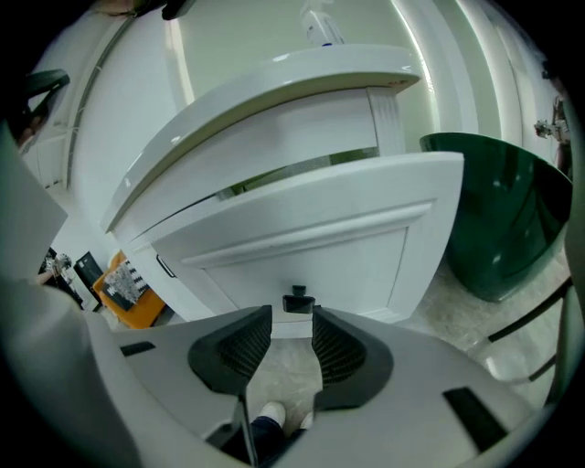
the spot at pixel (x=254, y=144) camera range - 182 mm
farther item, the spot at pixel (x=185, y=315) vs the spot at pixel (x=259, y=159) - The spot at pixel (x=185, y=315)
measured depth of the spot at pixel (x=374, y=134) - 155 mm
estimated 3D distance, the spot at pixel (x=185, y=315) to the spot at pixel (x=399, y=148) - 998 mm
